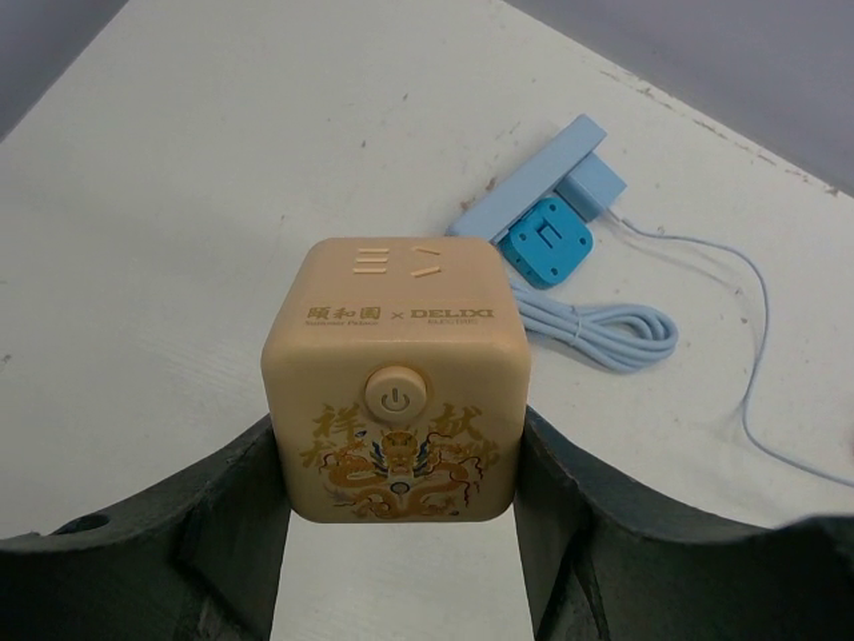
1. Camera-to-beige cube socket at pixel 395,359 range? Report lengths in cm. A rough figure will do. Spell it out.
Ten centimetres.
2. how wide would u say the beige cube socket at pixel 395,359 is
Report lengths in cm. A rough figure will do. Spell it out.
Five centimetres.
